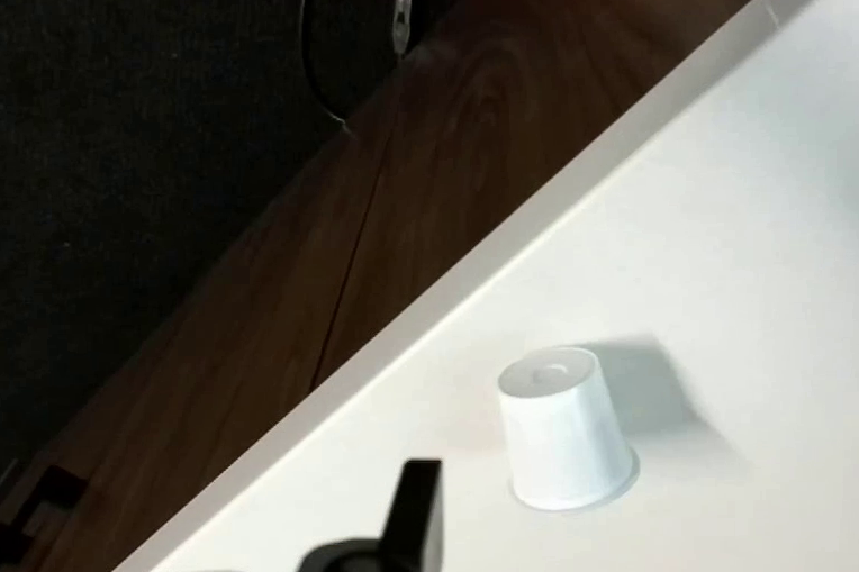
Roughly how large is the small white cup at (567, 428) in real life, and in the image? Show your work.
Real size ~ 6.0 cm
Edge pixels: (555, 348), (580, 507)
Size in pixels = sqrt((580 - 555)**2 + (507 - 348)**2) = 161 px
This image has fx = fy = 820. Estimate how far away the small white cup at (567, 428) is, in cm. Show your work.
Distance = focal length * real size / size in pixels = 820 * 6.0 / 161 = 30.6 cm
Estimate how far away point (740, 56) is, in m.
0.249
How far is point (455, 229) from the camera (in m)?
0.389
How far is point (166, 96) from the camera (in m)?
1.093
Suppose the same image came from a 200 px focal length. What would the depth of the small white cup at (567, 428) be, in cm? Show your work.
Distance = focal length * real size / size in pixels = 200 * 6.0 / 161 = 7.5 cm
